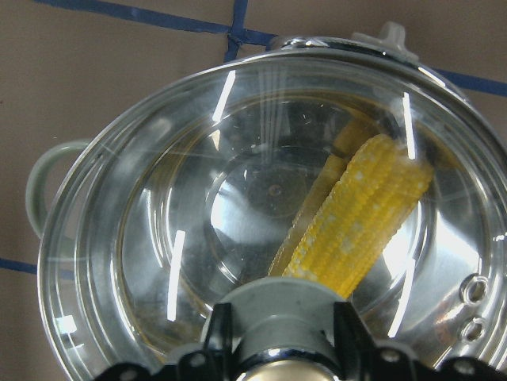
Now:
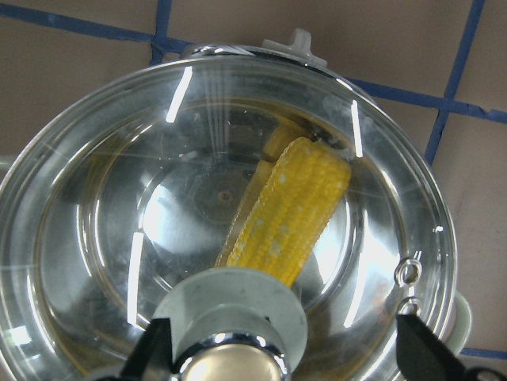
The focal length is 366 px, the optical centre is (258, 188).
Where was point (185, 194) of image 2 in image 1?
[251, 188]
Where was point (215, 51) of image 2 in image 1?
[305, 43]
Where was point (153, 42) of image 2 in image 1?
[229, 33]
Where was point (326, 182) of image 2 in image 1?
[406, 182]
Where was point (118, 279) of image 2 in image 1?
[187, 265]
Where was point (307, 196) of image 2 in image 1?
[384, 195]
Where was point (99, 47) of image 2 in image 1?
[177, 39]
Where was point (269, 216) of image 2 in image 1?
[342, 213]
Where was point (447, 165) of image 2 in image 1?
out of view
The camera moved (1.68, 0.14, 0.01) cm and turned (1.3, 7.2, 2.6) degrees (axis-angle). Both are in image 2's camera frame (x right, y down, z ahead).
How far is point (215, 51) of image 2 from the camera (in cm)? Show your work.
In image 1: (305, 43)
Lens distortion: small
Corrected for the turn = (305, 43) rotated by (-1.3, -7.2, -2.6) degrees = (252, 53)
Shift in x = 252 - 215 = 37 px
Pixels from centre = 252 - 258 = -6 px
Depth = (focal length × move right - pixels from centre × move ahead) / shift = (366 × 1.68 - (-6) × 0.01) / 37 = (614.88 - (-0.06)) / 37 = 614.94 / 37 = 16.6 cm
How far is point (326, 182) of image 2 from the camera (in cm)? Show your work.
In image 1: (406, 182)
Lens distortion: small
Corrected for the turn = (406, 182) rotated by (-1.3, -7.2, -2.6) degrees = (355, 185)
Shift in x = 355 - 326 = 29 px
Pixels from centre = 355 - 258 = 97 px
Depth = (focal length × move right - pixels from centre × move ahead) / shift = (366 × 1.68 - 97 × 0.01) / 29 = (614.88 - 0.97) / 29 = 613.91 / 29 = 21.2 cm
